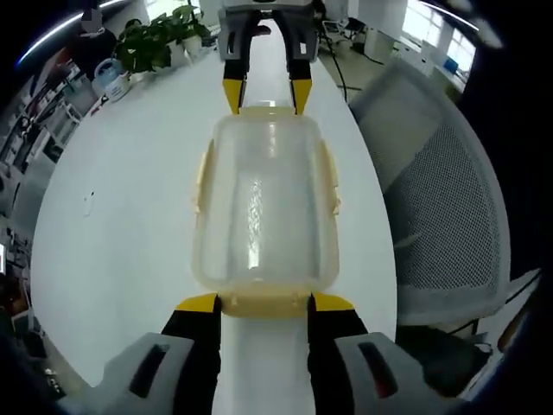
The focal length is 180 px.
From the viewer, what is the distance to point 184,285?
0.206 m

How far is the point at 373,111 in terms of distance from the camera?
0.301 meters

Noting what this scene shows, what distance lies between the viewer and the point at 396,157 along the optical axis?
0.264 metres

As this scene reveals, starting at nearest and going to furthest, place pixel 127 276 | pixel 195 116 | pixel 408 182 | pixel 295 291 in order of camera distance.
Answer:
pixel 295 291 < pixel 127 276 < pixel 408 182 < pixel 195 116

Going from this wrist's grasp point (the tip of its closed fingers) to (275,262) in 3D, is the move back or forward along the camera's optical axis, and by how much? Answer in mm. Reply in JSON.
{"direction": "forward", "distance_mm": 54}

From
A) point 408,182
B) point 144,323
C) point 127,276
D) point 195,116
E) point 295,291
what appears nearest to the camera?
point 295,291

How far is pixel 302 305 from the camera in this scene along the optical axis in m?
0.106

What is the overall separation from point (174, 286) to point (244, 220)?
0.450 feet

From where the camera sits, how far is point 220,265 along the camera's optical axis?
0.178 metres

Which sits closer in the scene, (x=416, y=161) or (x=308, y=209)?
(x=308, y=209)

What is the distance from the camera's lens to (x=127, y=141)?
332mm

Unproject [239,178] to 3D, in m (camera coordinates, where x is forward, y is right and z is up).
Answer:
(0.203, -0.036, 0.034)

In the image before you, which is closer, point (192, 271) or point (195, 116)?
point (192, 271)

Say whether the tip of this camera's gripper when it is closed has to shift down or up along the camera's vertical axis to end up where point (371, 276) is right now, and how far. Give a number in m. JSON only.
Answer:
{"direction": "down", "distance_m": 0.037}

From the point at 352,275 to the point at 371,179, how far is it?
15.3cm

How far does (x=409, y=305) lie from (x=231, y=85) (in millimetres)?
364

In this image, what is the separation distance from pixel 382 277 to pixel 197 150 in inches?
13.84

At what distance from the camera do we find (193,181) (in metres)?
0.267

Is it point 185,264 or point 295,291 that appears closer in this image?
point 295,291

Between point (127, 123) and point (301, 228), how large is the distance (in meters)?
0.564

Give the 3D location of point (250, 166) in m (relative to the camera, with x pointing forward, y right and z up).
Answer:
(0.206, -0.025, 0.049)

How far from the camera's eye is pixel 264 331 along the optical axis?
7.16 inches

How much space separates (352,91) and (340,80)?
0.753ft

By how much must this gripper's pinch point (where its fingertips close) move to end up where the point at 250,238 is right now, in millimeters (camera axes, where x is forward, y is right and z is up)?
(64, -20, 20)

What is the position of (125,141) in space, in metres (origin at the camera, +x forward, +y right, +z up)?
(0.333, -0.375, 0.174)

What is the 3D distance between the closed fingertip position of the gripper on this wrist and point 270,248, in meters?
0.060

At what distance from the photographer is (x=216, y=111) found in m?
0.336
